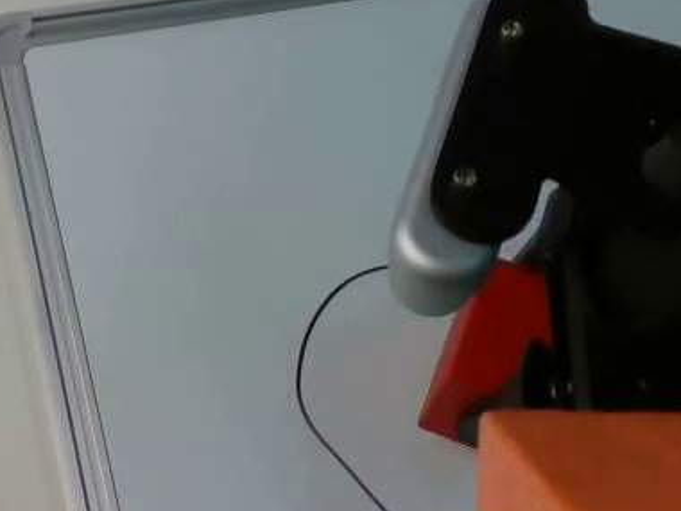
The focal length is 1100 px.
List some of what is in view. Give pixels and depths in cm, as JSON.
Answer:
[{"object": "red cube", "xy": [488, 348], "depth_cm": 35.7}, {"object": "circle", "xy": [314, 400], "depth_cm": 41.3}]

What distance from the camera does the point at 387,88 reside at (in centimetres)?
48.3

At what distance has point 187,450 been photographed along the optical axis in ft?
1.306

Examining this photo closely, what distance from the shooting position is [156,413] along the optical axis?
40.3cm

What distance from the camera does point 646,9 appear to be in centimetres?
52.4

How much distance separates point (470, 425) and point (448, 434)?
0.094ft

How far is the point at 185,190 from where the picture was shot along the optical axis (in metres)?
0.446

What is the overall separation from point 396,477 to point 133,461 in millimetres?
96

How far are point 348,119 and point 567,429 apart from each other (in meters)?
0.357

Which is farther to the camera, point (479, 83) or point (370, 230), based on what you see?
point (370, 230)

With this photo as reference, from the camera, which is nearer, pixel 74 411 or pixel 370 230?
pixel 74 411

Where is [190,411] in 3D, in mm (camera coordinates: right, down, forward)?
(-56, 58, 405)

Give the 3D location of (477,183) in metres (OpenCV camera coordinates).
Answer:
(0.032, -0.017, 0.259)

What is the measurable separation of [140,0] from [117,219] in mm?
108

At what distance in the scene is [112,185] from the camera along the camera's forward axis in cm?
44.3

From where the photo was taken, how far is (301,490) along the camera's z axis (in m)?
0.397

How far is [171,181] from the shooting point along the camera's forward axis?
1.468 ft

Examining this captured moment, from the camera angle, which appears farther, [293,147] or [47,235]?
[293,147]
